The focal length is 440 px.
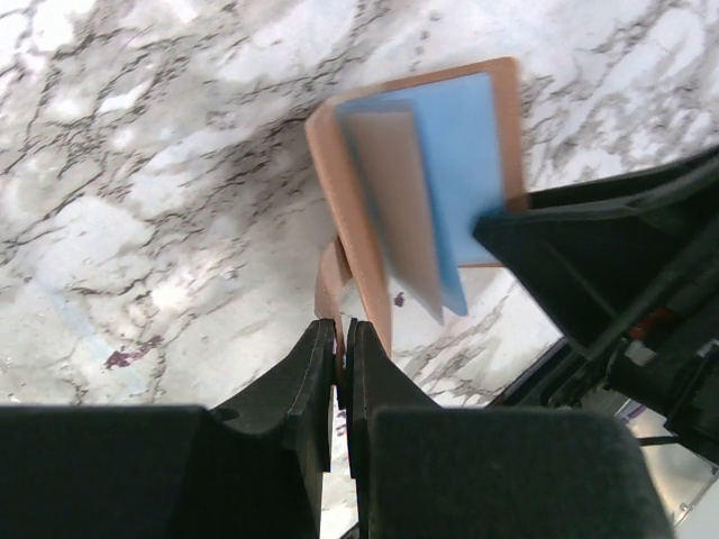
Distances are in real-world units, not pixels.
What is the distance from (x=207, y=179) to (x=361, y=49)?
95 mm

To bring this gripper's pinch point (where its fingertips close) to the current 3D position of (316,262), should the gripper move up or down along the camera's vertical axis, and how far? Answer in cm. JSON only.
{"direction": "up", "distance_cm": 2.5}

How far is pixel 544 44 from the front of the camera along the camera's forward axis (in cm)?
26.5

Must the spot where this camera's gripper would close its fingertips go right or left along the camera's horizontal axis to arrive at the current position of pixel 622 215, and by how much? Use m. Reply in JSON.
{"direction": "right", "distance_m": 0.102}

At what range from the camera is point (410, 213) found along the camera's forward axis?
0.16 metres

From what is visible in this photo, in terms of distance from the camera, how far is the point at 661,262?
6.35 inches

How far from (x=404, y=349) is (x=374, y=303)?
0.374ft

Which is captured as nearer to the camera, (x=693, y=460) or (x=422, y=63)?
(x=422, y=63)

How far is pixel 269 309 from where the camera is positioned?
0.741 ft

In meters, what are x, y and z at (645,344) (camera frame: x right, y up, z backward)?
(0.114, -0.028, -0.177)

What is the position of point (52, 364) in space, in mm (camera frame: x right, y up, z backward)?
(-130, -37, -182)

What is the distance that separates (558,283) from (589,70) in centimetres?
18.4

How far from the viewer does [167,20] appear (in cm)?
16.5

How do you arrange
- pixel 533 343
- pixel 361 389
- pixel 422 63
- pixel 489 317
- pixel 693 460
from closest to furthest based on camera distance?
pixel 361 389
pixel 422 63
pixel 489 317
pixel 533 343
pixel 693 460

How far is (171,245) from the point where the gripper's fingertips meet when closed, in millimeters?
94

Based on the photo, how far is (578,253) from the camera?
183mm

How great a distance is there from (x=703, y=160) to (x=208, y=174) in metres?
0.21

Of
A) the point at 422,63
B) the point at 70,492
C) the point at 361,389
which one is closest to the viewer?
the point at 70,492

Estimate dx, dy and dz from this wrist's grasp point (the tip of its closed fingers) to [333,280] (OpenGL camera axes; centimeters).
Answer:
(-0.4, 1.7, -1.4)

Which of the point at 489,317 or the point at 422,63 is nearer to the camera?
the point at 422,63

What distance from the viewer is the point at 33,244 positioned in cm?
16.6

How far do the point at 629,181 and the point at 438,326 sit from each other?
141mm

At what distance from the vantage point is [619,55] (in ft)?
0.99

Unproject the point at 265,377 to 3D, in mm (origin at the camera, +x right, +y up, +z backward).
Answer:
(-21, -22, -93)

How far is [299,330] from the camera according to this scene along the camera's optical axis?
0.785 ft

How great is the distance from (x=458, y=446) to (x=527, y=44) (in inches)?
11.24

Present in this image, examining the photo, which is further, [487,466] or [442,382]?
[442,382]
